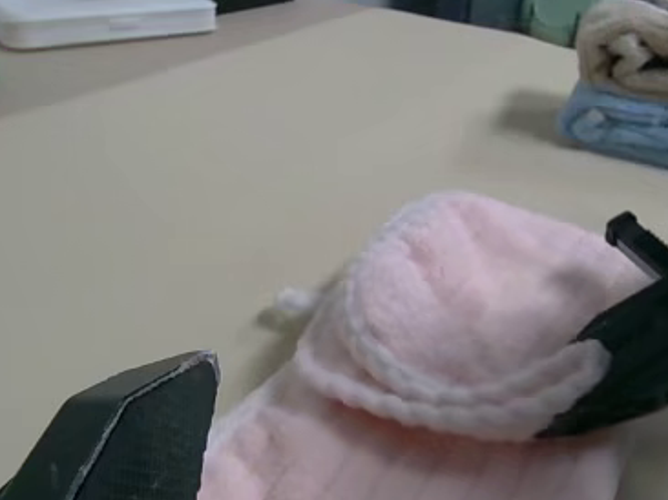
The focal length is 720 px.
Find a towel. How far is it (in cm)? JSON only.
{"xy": [643, 50], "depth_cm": 48.9}
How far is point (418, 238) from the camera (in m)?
0.287
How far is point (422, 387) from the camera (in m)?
0.229
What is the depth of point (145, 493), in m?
0.076
